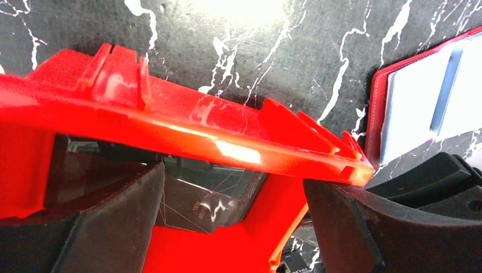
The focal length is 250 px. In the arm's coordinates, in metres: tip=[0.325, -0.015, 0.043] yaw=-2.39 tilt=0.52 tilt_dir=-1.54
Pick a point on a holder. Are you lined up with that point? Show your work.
Holder: at (375, 108)
Where the gripper would land: (219, 148)
Offset right in the picture ≈ 0.132 m
Offset up in the picture ≈ 0.014 m
Picture right, in the arm's axes = (cos(yaw), sin(yaw)) = (cos(-2.39), sin(-2.39)) = (-0.731, -0.683)
Picture up, in the arm's axes = (-sin(yaw), cos(yaw)) = (0.683, -0.731)
Move = offset right × picture right + offset up × picture up = 0.132 × (-0.731, -0.683) + 0.014 × (0.683, -0.731) = (-0.087, -0.100) m
Target = tip + move = (0.325, -0.015) + (-0.087, -0.100) = (0.238, -0.115) m
Length of the move = √((-0.087)² + (-0.100)²) = 0.133 m
Lined up (within 0.02 m)? 0.133 ≥ 0.02, so no
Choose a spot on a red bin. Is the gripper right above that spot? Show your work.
Red bin: at (188, 130)
Where the gripper would land: (219, 148)
Offset right in the picture ≈ -0.031 m
Offset up in the picture ≈ 0.052 m
Picture right, in the arm's axes = (cos(yaw), sin(yaw)) = (cos(-2.39), sin(-2.39)) = (-0.731, -0.683)
Picture up, in the arm's axes = (-sin(yaw), cos(yaw)) = (0.683, -0.731)
Move = offset right × picture right + offset up × picture up = -0.031 × (-0.731, -0.683) + 0.052 × (0.683, -0.731) = (0.058, -0.017) m
Target = tip + move = (0.325, -0.015) + (0.058, -0.017) = (0.383, -0.032) m
Length of the move = √(0.058² + (-0.017)²) = 0.060 m
Lined up (within 0.02 m)? 0.060 ≥ 0.02, so no
